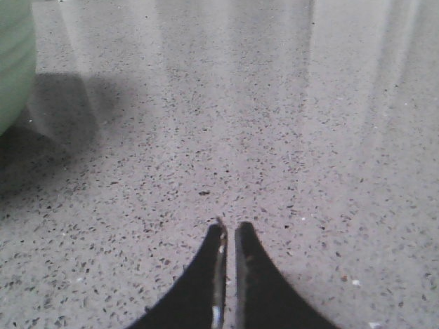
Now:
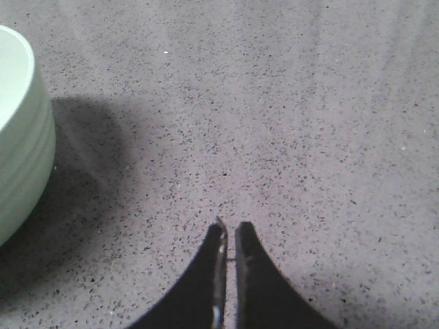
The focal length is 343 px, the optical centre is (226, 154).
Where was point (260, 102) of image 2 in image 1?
[246, 81]
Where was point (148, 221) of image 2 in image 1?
[120, 162]
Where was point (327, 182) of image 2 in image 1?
[309, 137]
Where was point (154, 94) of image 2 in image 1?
[143, 73]
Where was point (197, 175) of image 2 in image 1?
[176, 129]
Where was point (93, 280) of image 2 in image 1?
[50, 207]
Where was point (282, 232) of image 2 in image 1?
[260, 173]
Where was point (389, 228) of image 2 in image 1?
[371, 172]
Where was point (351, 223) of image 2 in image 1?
[332, 167]
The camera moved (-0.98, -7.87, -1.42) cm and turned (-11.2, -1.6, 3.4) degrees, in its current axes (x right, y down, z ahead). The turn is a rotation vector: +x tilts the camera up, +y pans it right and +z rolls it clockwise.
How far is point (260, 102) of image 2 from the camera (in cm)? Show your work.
In image 1: (246, 81)
Lens distortion: small
Corrected for the turn = (246, 81) rotated by (11.2, 1.6, -3.4) degrees = (251, 5)
Parallax in y = 5 − 102 = -97 px
Pixels from centre = 5 − 154 = -149 px
Depth = (focal length × move down − pixels from centre × move ahead) / parallax = (343 × (-7.87) − (-149) × (-1.42)) / (-97) = (-2699.41 − 211.58) / (-97) = -2910.99 / (-97) = 30.0 cm
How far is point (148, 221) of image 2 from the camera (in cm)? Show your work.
In image 1: (120, 162)
Lens distortion: small
Corrected for the turn = (120, 162) rotated by (11.2, 1.6, -3.4) degrees = (128, 101)
Parallax in y = 101 − 221 = -120 px
Pixels from centre = 101 − 154 = -53 px
Depth = (focal length × move down − pixels from centre × move ahead) / parallax = (343 × (-7.87) − (-53) × (-1.42)) / (-120) = (-2699.41 − 75.26) / (-120) = -2774.67 / (-120) = 23.1 cm
